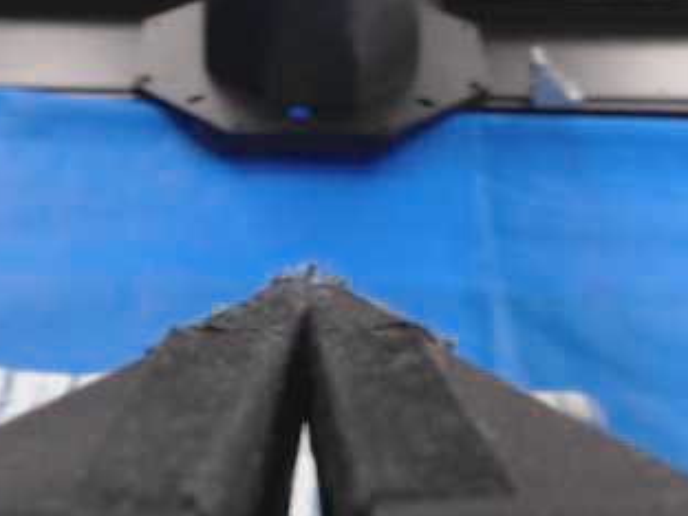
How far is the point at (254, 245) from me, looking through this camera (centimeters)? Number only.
68.9
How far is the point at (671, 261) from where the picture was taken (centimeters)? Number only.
70.0
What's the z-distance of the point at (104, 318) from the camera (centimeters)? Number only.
63.5
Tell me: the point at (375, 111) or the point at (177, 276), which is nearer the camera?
point at (177, 276)
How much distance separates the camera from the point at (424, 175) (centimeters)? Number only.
75.3
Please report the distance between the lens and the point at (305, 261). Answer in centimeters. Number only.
68.1
